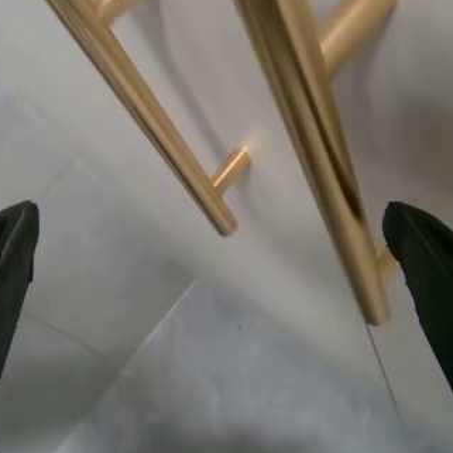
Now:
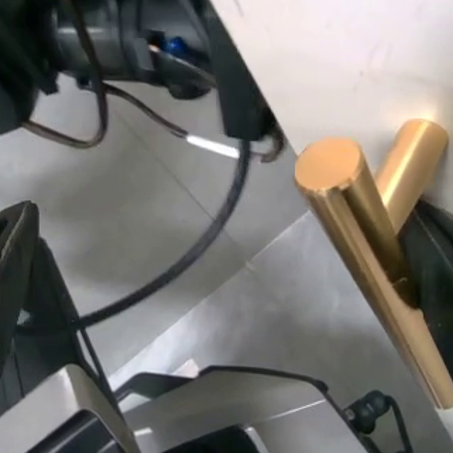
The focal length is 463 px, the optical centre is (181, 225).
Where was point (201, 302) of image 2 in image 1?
[78, 425]
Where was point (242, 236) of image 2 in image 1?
[109, 346]
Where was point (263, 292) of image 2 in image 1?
[142, 401]
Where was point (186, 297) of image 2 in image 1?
[63, 423]
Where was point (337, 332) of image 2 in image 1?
[220, 432]
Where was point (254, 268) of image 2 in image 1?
[130, 376]
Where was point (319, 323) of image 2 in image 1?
[201, 426]
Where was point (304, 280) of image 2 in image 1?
[180, 380]
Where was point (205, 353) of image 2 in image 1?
out of view
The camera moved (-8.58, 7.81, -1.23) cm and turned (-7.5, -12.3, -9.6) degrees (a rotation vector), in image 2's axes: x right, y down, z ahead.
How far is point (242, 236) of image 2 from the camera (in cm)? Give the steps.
Same point in image 1: (109, 346)
Lens distortion: small
With the camera's turn undone = (109, 346) rotated by (7.5, 12.3, 9.6) degrees = (196, 277)
Shift in x = 196 - 242 = -46 px
Pixels from centre = 196 - 181 = 15 px
Depth = (focal length × move right - pixels from centre × move ahead) / shift = (463 × (-8.58) - 15 × (-1.23)) / (-46) = (-3972.54 - (-18.45)) / (-46) = -3954.09 / (-46) = 86.0 cm
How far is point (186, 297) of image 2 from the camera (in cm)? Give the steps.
Same point in image 1: (63, 423)
Lens distortion: small
With the camera's turn undone = (63, 423) rotated by (7.5, 12.3, 9.6) degrees = (143, 337)
Shift in x = 143 - 186 = -43 px
Pixels from centre = 143 - 181 = -38 px
Depth = (focal length × move right - pixels from centre × move ahead) / shift = (463 × (-8.58) - (-38) × (-1.23)) / (-43) = (-3972.54 - 46.74) / (-43) = -4019.28 / (-43) = 93.5 cm
